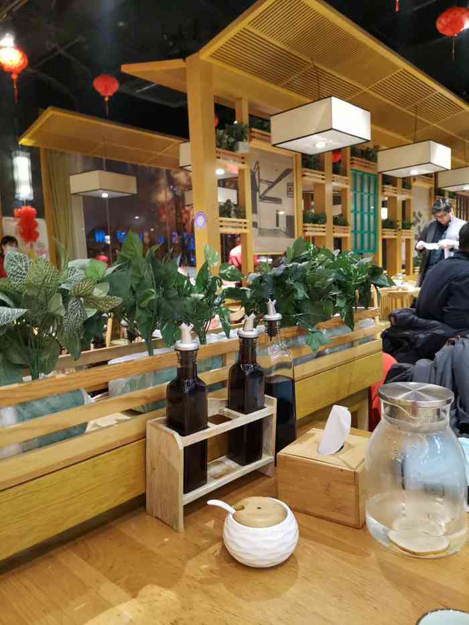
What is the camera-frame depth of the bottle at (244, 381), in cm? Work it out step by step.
Edge pixels: (246, 318), (246, 465)
Physical size parallel to the image plane ≈ 25.3 cm
Apparent size = 465 − 318 = 147 px
Focal length ≈ 470 px
Depth = focal length × physical size ÷ apparent size = 470 × 25.3 ÷ 147 = 80.9 cm
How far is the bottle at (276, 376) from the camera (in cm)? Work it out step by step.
Edge pixels: (267, 302), (293, 440)
Physical size parallel to the image plane ≈ 28.3 cm
Apparent size = √((293 − 267)² + (440 − 302)²) = 140 px
Depth = focal length × physical size ÷ apparent size = 470 × 28.3 ÷ 140 = 95.0 cm
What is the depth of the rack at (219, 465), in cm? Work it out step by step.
Edge pixels: (148, 512), (275, 401)
Physical size parallel to the image plane ≈ 28.2 cm
Apparent size = √((275 − 148)² + (512 − 401)²) = 169 px
Depth = focal length × physical size ÷ apparent size = 470 × 28.2 ÷ 169 = 78.4 cm
